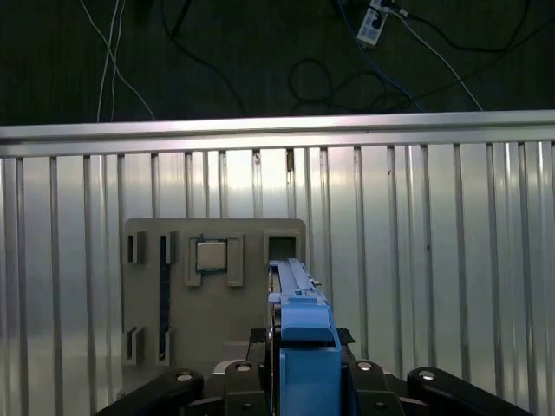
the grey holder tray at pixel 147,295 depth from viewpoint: 15.5 in.
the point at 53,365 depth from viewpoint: 15.6 in.
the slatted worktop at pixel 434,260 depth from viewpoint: 16.0 in.
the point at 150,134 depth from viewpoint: 16.0 in.
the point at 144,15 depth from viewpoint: 49.3 in.
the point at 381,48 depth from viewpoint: 49.6 in.
